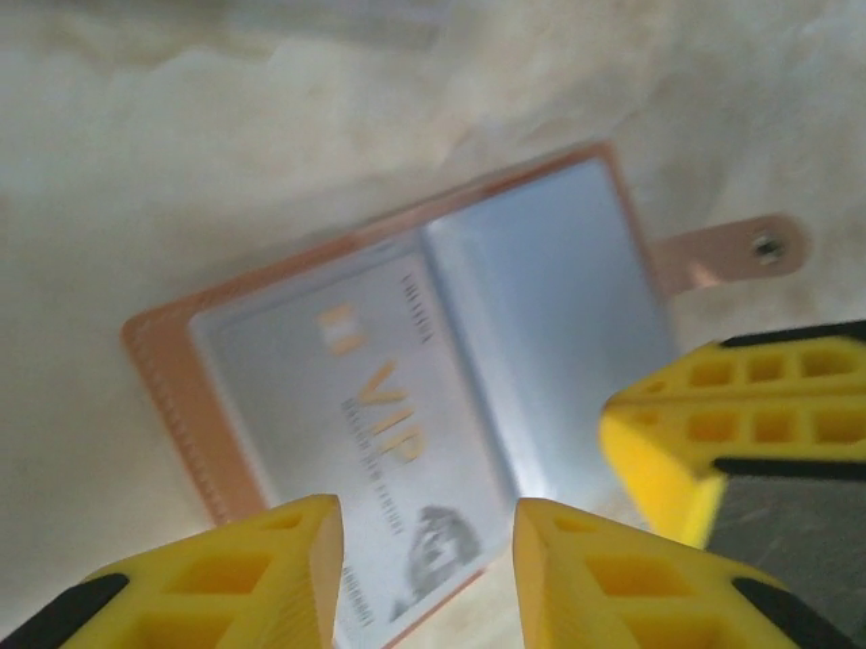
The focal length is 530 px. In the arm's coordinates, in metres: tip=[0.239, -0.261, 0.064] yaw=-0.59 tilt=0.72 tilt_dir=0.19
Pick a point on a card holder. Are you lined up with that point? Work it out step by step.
Card holder: pixel (555, 284)
Going straight down, the gripper lands at: (337, 473)
Gap right in the picture: about 0.068 m
Gap up in the picture: about 0.049 m
Picture right, in the arm's axes = (cos(yaw), sin(yaw)) = (cos(-0.59), sin(-0.59)) = (0.831, -0.556)
Picture up, in the arm's axes = (-sin(yaw), cos(yaw)) = (0.556, 0.831)
Move = gap right * picture right + gap up * picture up = 0.068 * (0.831, -0.556) + 0.049 * (0.556, 0.831) = (0.084, 0.003) m
Goal = tip + move = (0.239, -0.261) + (0.084, 0.003) = (0.323, -0.258) m
Distance to move = sqrt(0.084^2 + 0.003^2) = 0.084 m
Lined up (within 0.02 m)? 0.084 >= 0.02, so no
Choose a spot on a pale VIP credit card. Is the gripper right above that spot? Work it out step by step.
Pale VIP credit card: pixel (359, 406)
Going straight down, the gripper lands at: (337, 473)
Gap right in the picture: about 0.005 m
Gap up in the picture: about 0.016 m
Picture right, in the arm's axes = (cos(yaw), sin(yaw)) = (cos(-0.59), sin(-0.59)) = (0.831, -0.556)
Picture up, in the arm's axes = (-sin(yaw), cos(yaw)) = (0.556, 0.831)
Move = gap right * picture right + gap up * picture up = 0.005 * (0.831, -0.556) + 0.016 * (0.556, 0.831) = (0.013, 0.011) m
Goal = tip + move = (0.239, -0.261) + (0.013, 0.011) = (0.252, -0.250) m
Distance to move = sqrt(0.013^2 + 0.011^2) = 0.017 m
Lined up (within 0.02 m)? 0.017 < 0.02, so yes
